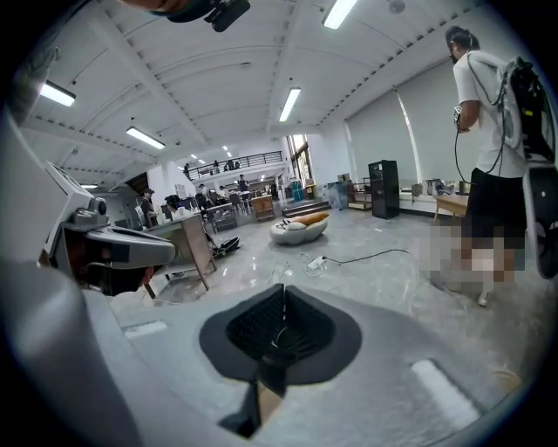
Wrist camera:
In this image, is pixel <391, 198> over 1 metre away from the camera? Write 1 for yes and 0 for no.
1
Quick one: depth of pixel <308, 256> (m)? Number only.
1.51
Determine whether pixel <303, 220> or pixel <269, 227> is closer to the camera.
pixel <303, 220>
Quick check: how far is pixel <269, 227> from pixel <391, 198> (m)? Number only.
2.67
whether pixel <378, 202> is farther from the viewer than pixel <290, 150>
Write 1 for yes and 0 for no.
0
